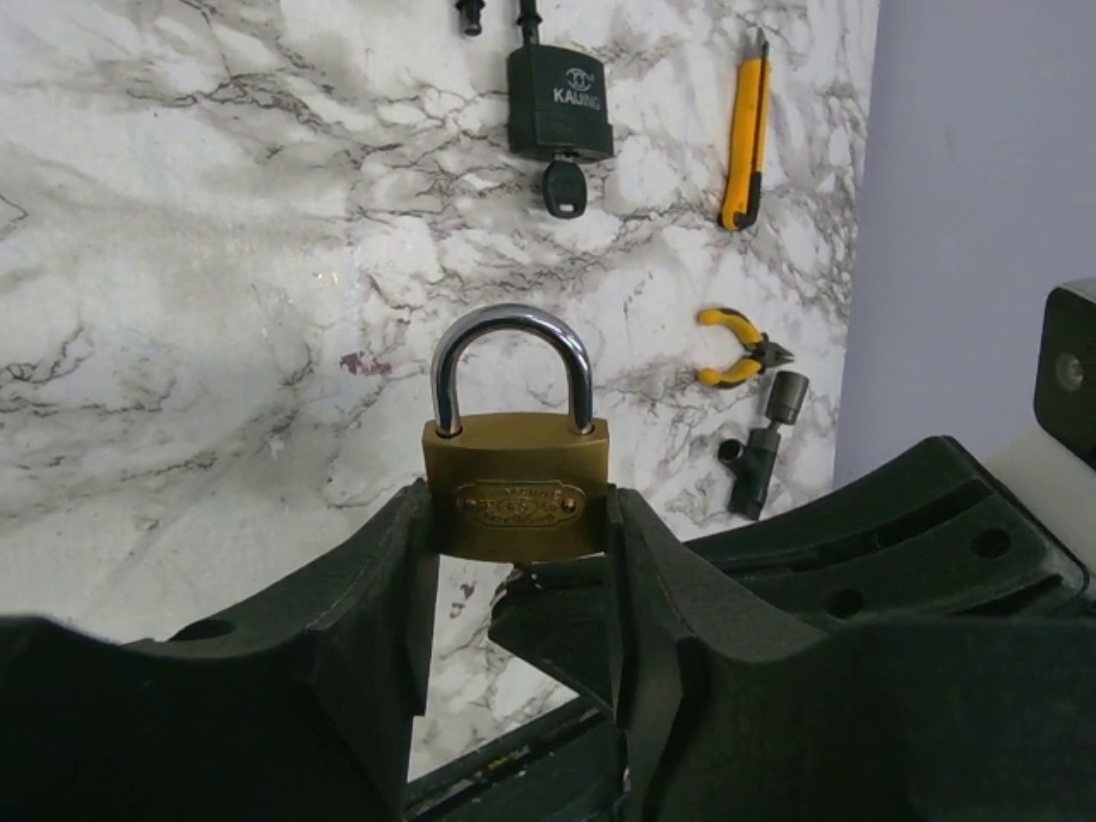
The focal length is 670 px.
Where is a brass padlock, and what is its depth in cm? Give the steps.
Pixel: (519, 480)
Opposite edges: (423, 434), (607, 434)
Apparent size = 607 - 423 = 184 px
Real size ≈ 3.6 cm
Depth = focal length · real size / apparent size = 670 · 3.6 / 184 = 13.1 cm
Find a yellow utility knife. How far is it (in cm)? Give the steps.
Pixel: (750, 101)
Opposite edges: (738, 229), (762, 33)
Apparent size = √((762 - 738)² + (229 - 33)²) = 197 px
Real size ≈ 14.4 cm
Depth = focal length · real size / apparent size = 670 · 14.4 / 197 = 49.0 cm
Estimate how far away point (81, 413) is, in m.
0.214
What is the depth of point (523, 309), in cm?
11.8
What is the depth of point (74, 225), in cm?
20.7
